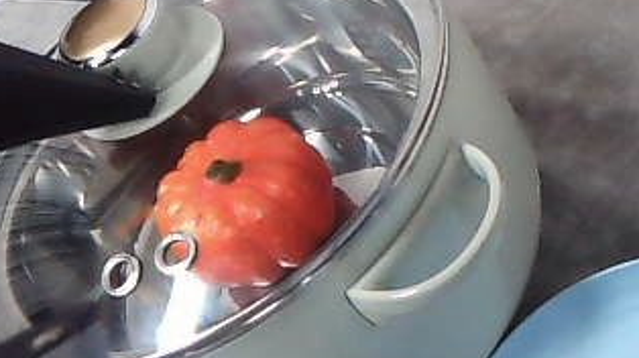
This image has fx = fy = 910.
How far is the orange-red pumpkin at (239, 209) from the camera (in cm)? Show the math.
Actual size ~ 6.8 cm
Edges: (198, 248), (311, 145)
Apparent size = sqrt((311 - 198)**2 + (248 - 145)**2) = 153 px
Distance from the camera = focal length * actual size / apparent size = 910 * 6.8 / 153 = 40.4 cm
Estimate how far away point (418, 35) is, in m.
0.380
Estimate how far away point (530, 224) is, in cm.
39.9
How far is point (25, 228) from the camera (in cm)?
41.3
